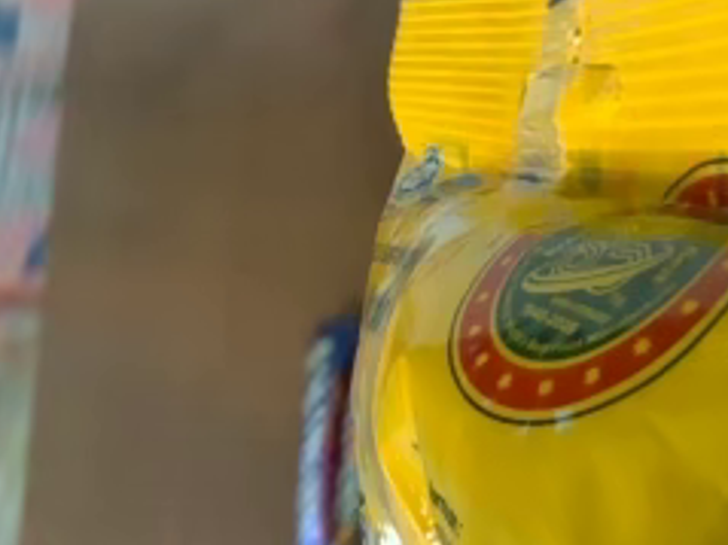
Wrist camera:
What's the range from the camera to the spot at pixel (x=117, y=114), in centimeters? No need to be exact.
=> approximately 89 cm
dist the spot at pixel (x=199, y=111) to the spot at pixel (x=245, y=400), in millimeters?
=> approximately 222 mm
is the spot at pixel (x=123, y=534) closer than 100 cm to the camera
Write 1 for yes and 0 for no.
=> 1
